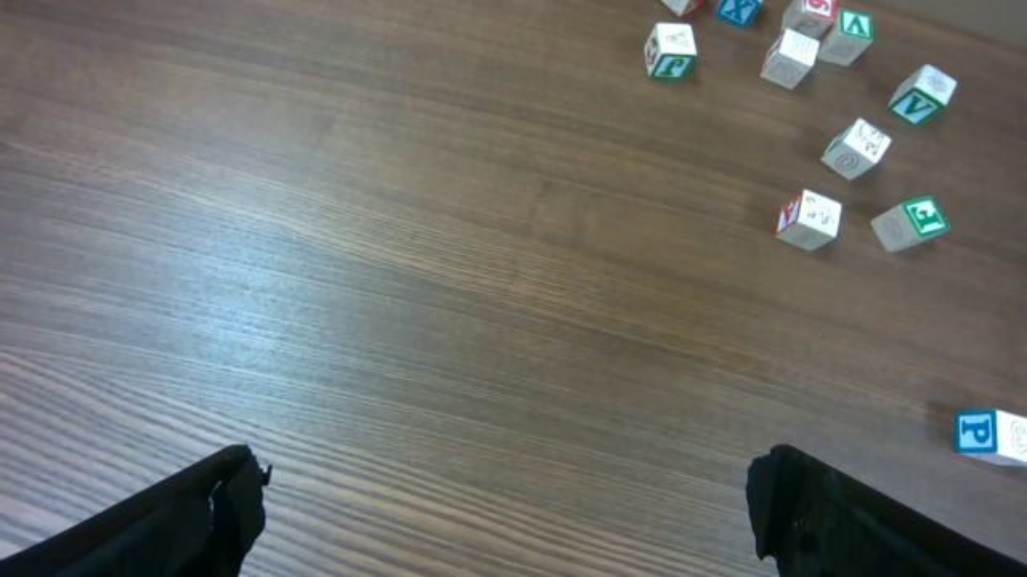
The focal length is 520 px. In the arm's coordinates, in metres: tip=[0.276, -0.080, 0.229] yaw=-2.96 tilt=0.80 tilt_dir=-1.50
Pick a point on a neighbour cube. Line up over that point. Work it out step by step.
Neighbour cube: pixel (915, 221)
Spot straight below the gripper: (466, 472)
Error right in the picture ~ 0.328 m
Error up in the picture ~ 0.179 m
Picture right, in the arm's axes = (cos(yaw), sin(yaw)) = (cos(-2.96), sin(-2.96)) = (-0.984, -0.181)
Picture up, in the arm's axes = (-sin(yaw), cos(yaw)) = (0.181, -0.984)
Move = error right * picture right + error up * picture up = 0.328 * (-0.984, -0.181) + 0.179 * (0.181, -0.984) = (-0.290, -0.236) m
Goal = tip + move = (0.276, -0.080) + (-0.290, -0.236) = (-0.014, -0.316) m
Distance to move = sqrt((-0.290)**2 + (-0.236)**2) = 0.374 m
Lined up to begin with (within 0.02 m)? 0.374 >= 0.02, so no
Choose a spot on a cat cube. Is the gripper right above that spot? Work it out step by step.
Cat cube: pixel (671, 53)
Spot straight below the gripper: (466, 472)
Error right in the picture ~ 0.150 m
Error up in the picture ~ 0.316 m
Picture right, in the arm's axes = (cos(yaw), sin(yaw)) = (cos(-2.96), sin(-2.96)) = (-0.984, -0.181)
Picture up, in the arm's axes = (-sin(yaw), cos(yaw)) = (0.181, -0.984)
Move = error right * picture right + error up * picture up = 0.150 * (-0.984, -0.181) + 0.316 * (0.181, -0.984) = (-0.090, -0.338) m
Goal = tip + move = (0.276, -0.080) + (-0.090, -0.338) = (0.186, -0.418) m
Distance to move = sqrt((-0.090)**2 + (-0.338)**2) = 0.350 m
Lined up (within 0.02 m)? 0.350 >= 0.02, so no
